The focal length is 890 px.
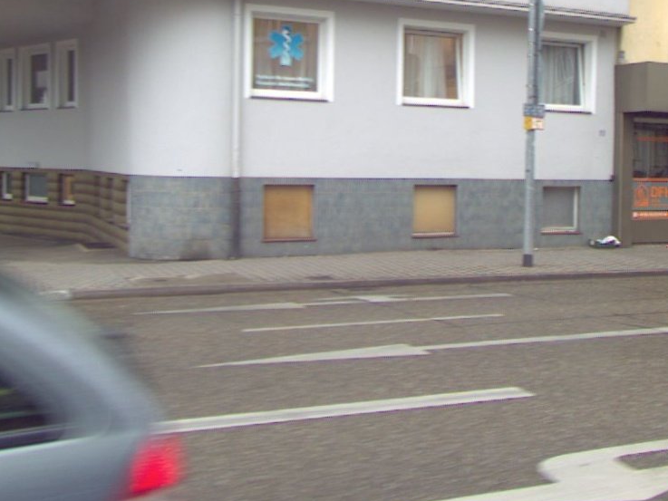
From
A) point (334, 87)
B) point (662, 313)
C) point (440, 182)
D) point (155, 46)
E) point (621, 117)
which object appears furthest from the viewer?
point (621, 117)

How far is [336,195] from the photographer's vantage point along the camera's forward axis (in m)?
15.2

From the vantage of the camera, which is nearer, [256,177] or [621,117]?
[256,177]

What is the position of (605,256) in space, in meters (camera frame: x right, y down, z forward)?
(4.72, 0.10, 15.59)

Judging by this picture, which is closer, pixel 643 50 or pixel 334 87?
pixel 334 87

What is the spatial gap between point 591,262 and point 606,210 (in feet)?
10.2

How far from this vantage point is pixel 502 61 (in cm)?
1628

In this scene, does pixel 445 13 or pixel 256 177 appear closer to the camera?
pixel 256 177

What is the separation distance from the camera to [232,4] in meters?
14.0

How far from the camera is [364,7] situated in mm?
15006

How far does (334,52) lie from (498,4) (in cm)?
312

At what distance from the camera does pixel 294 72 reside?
15013 millimetres

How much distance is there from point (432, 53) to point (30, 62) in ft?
33.0

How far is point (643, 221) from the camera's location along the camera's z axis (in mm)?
17995

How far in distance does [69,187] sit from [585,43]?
11.2 metres

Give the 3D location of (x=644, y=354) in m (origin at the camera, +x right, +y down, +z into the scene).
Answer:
(2.61, 0.83, 7.58)

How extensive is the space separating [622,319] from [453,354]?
7.20 m

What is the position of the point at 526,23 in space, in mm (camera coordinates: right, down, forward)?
(3109, -3539, 14213)

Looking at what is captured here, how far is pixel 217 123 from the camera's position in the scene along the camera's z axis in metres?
14.1

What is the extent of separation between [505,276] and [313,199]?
3523 mm

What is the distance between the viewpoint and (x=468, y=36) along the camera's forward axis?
52.2 ft

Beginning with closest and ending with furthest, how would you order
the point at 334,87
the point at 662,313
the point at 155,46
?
the point at 662,313
the point at 155,46
the point at 334,87

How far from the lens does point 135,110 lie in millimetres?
14251
